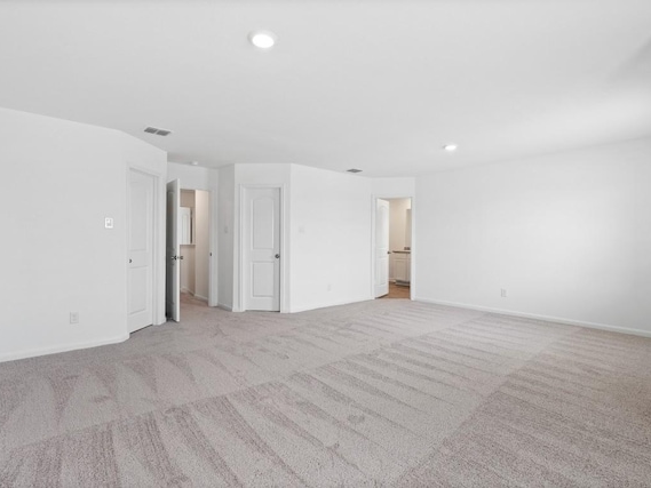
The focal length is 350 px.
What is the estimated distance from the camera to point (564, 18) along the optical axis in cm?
200

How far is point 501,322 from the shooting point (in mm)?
5041

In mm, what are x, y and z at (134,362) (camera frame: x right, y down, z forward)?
(-1809, 1125, 3277)

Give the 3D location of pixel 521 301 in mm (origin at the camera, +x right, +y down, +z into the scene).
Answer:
(2986, 875, 5453)

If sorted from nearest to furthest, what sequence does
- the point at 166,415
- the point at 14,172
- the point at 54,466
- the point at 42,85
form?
the point at 54,466 < the point at 166,415 < the point at 42,85 < the point at 14,172

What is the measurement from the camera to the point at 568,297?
499cm

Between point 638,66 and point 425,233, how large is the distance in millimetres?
4309

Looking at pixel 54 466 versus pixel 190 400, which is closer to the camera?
pixel 54 466

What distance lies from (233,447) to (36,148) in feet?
11.3

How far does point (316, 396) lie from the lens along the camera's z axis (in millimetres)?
2634

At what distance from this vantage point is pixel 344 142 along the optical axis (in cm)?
441

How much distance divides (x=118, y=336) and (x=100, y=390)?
142cm

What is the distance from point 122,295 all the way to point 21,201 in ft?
4.43

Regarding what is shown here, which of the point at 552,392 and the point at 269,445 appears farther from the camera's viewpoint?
the point at 552,392

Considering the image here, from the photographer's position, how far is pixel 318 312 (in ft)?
18.5

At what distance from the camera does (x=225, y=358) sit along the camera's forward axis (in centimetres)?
343

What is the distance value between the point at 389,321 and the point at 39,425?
3961 millimetres

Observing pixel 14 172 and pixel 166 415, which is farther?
pixel 14 172

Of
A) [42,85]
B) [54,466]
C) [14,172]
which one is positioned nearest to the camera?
[54,466]

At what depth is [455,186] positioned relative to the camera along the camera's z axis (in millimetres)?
6244

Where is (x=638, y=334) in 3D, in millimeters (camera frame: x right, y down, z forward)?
(3848, 1111, 4420)

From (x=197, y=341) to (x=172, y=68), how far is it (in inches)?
112

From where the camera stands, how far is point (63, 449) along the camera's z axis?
6.31 feet
